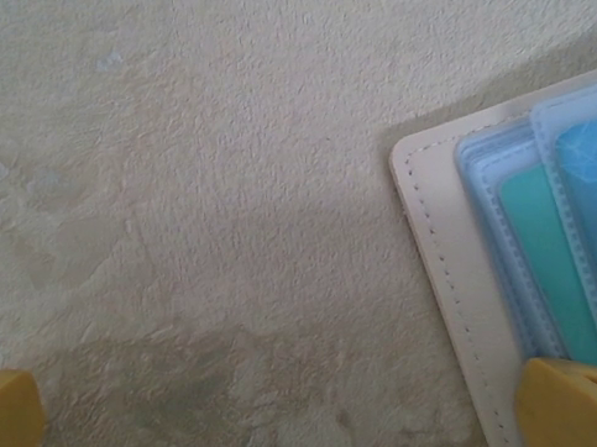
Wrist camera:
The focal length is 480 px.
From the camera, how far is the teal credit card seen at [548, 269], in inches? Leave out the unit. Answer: 3.8
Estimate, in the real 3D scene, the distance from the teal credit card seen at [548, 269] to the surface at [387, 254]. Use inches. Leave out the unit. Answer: 1.2
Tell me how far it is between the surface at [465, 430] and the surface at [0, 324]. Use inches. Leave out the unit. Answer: 3.8
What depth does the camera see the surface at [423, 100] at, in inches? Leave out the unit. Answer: 3.9
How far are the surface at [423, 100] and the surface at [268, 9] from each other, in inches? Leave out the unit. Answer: 1.5
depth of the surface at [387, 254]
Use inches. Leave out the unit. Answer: 3.9
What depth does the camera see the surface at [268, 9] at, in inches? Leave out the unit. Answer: 3.9
